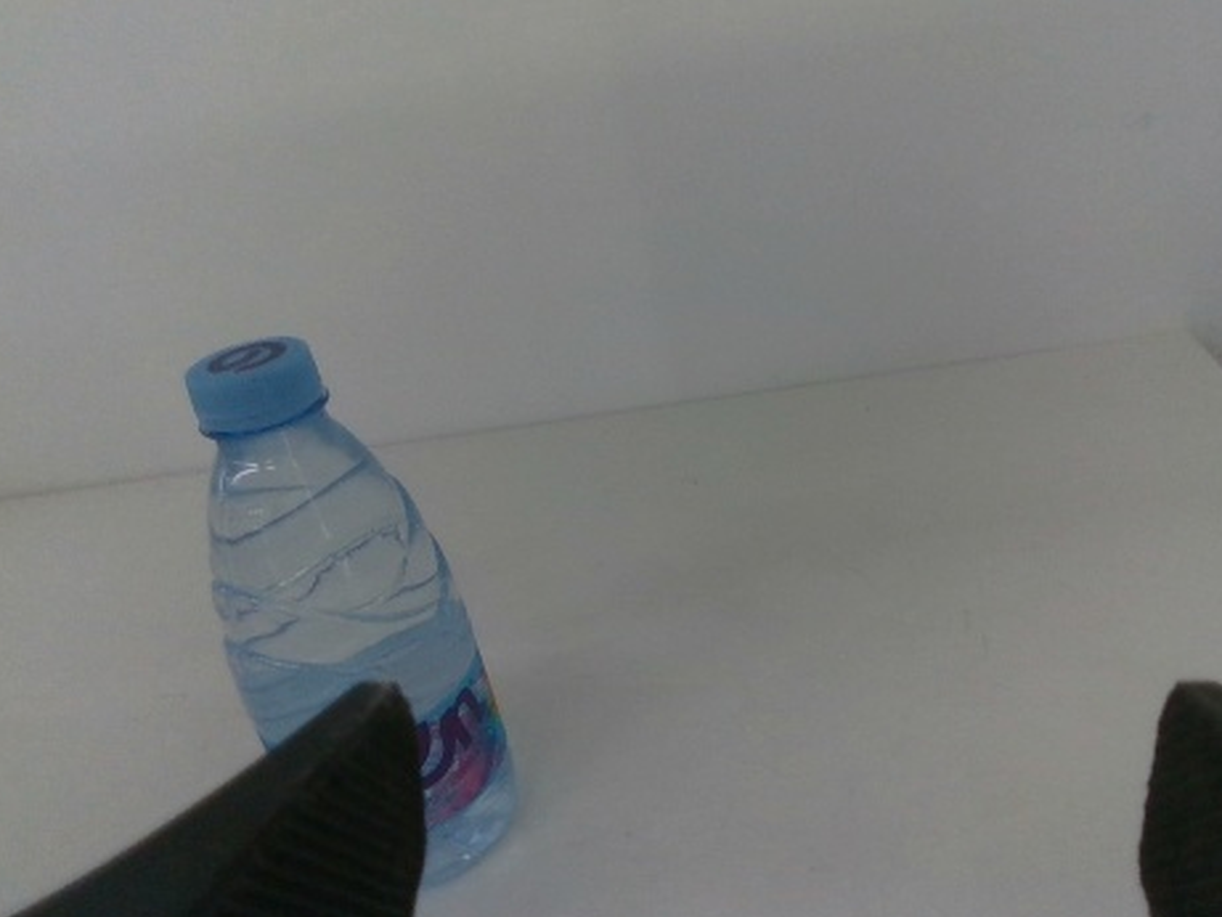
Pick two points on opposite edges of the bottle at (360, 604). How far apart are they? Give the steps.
True span: about 6.3 cm
Edge pixels: (225, 655), (449, 571)
Apparent span = sqrt((449 - 225)^2 + (655 - 571)^2) = 239 px
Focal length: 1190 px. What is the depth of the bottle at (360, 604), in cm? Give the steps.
Depth = focal length * true span / apparent span = 1190 * 6.3 / 239 = 31.4 cm
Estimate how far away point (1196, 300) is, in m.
0.61
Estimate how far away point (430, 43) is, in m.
0.56
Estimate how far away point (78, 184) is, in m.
0.59
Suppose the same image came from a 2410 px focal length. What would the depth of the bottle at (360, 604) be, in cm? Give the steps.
Depth = focal length * true span / apparent span = 2410 * 6.3 / 239 = 63.5 cm
